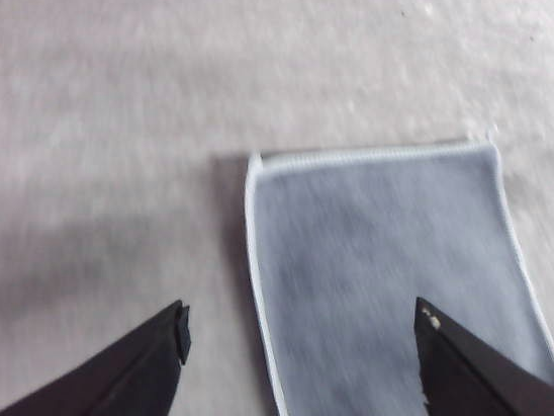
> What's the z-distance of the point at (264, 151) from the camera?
0.256 metres
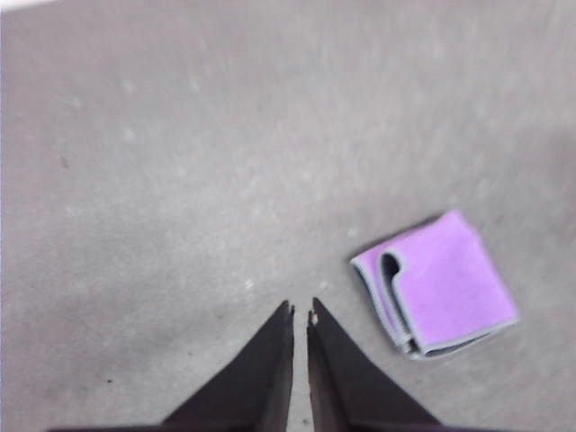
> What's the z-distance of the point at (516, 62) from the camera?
0.587 metres
